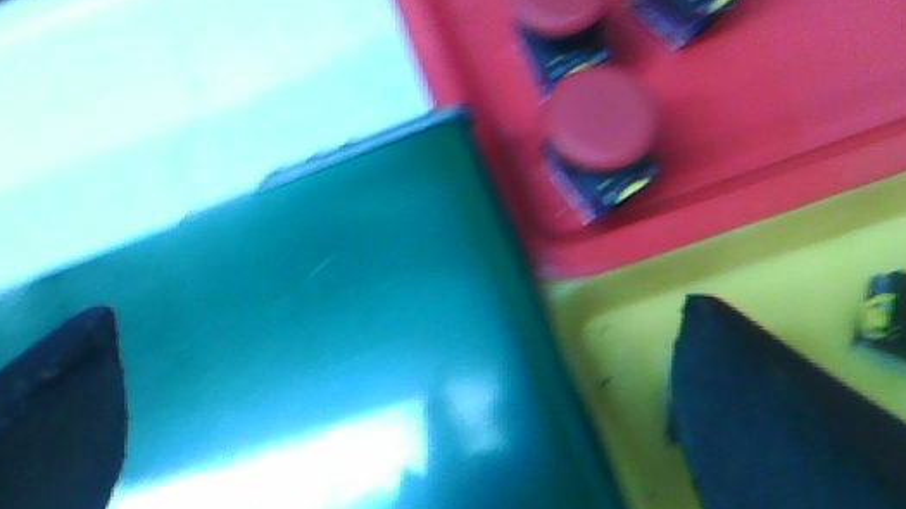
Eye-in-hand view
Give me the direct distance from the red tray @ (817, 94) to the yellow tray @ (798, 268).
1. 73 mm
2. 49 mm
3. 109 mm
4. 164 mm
1
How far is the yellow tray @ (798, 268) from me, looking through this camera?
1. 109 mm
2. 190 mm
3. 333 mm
3
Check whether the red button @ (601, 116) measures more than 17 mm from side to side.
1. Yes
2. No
1
